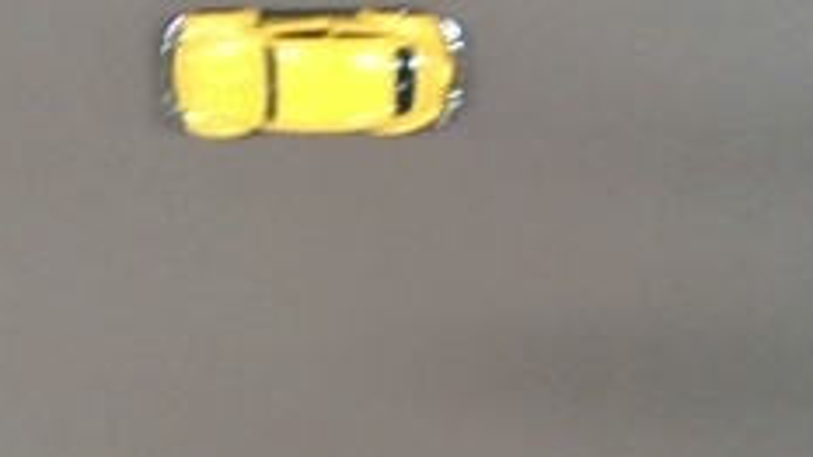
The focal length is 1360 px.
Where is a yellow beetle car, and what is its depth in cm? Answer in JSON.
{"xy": [245, 68], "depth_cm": 50.1}
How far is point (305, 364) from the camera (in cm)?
56.9
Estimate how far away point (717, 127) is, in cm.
53.7
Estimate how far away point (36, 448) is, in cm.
58.1
